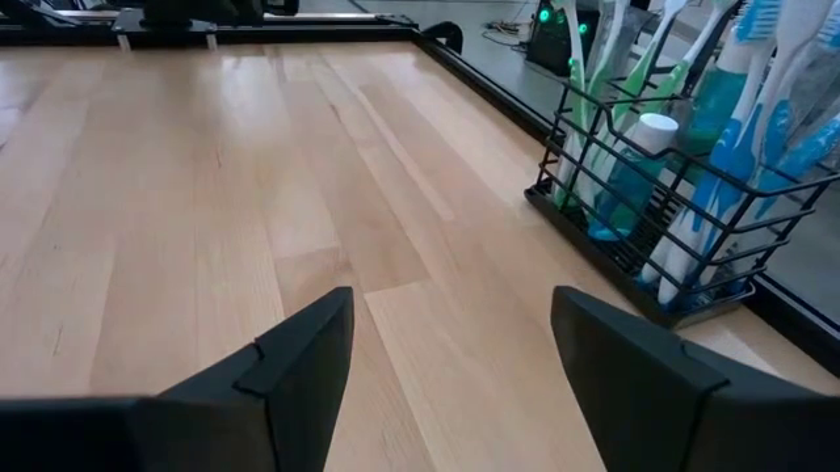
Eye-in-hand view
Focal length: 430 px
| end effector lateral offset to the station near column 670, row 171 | 15 centimeters to the right |
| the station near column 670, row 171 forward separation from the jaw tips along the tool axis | 17 centimeters |
